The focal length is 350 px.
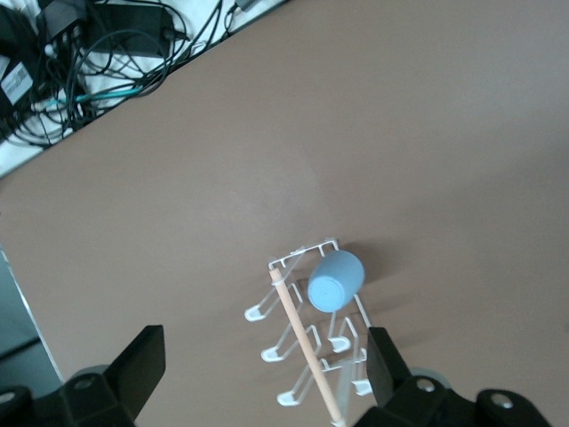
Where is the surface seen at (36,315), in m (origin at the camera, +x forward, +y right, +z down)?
(0.817, -0.601, 0.235)

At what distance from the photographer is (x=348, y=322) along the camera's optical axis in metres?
0.635

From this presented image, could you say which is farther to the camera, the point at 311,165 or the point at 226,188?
the point at 226,188

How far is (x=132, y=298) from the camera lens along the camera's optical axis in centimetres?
74.4

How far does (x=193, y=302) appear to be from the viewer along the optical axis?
2.329 feet

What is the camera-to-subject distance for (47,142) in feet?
2.439

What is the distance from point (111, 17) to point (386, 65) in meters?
0.519

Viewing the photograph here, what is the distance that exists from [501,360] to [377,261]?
265 mm

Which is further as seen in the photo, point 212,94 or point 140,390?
point 212,94

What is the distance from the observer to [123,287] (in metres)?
0.747

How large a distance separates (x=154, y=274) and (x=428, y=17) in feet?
2.265

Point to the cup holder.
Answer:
(308, 333)

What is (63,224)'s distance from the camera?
76.3 centimetres

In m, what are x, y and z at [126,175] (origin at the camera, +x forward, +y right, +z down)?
(0.708, -0.332, -0.086)

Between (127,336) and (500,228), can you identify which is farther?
(127,336)

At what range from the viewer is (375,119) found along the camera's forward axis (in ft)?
1.897

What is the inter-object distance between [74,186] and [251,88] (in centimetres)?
44.7

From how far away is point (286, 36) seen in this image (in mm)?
595
